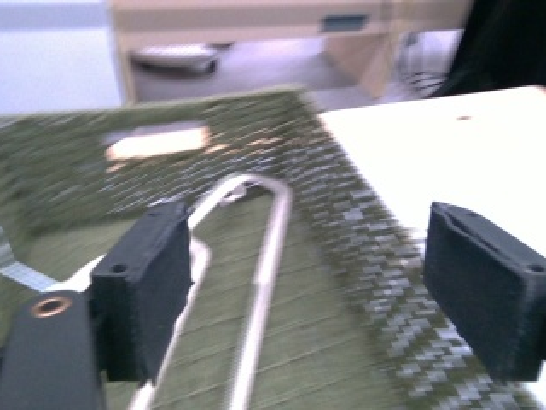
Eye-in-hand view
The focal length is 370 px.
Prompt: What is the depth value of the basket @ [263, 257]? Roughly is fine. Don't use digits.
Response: Thirty-four centimetres

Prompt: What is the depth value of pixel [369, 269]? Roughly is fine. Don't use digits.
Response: Twenty-seven centimetres

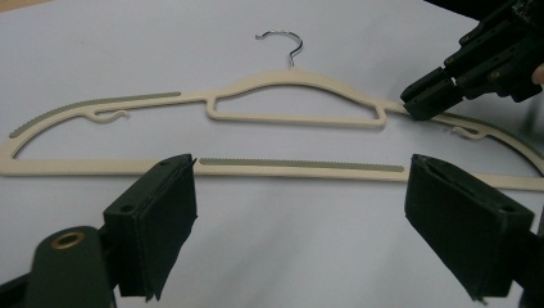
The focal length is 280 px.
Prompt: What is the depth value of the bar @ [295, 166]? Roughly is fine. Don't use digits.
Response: Twenty-one centimetres

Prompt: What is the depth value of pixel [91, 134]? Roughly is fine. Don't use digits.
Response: Twenty centimetres

